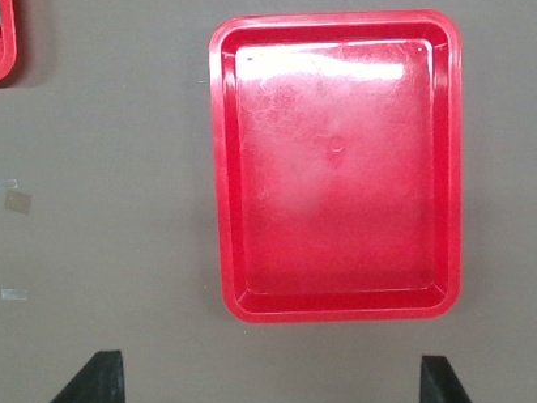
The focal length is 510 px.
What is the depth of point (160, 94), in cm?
56.2
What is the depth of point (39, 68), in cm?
56.0
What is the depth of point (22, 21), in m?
0.553
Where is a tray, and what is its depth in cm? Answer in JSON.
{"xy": [337, 106], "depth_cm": 55.9}
